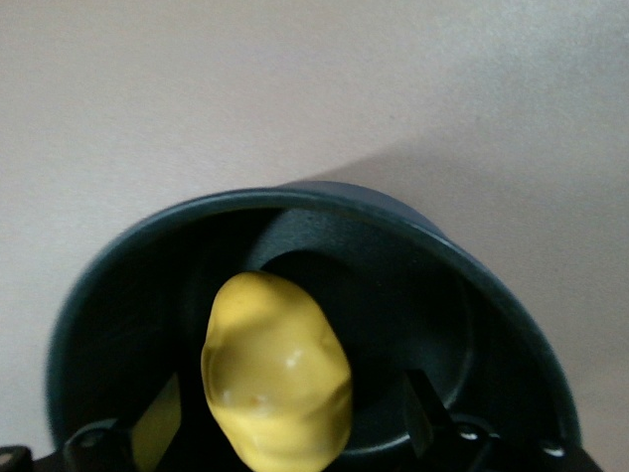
Tell me if the surface at (298, 23) is farther away than the potato at (276, 372).
1. No 2. Yes
Answer: 2. Yes
Say how far the potato at (276, 372) is from the surface at (67, 450).
1. 7.0 cm 2. 10.1 cm 3. 4.9 cm
Answer: 1. 7.0 cm
I need to know which of the surface at (355, 232) and the surface at (67, 450) is farther from the camera.
1. the surface at (355, 232) 2. the surface at (67, 450)
Answer: 1. the surface at (355, 232)
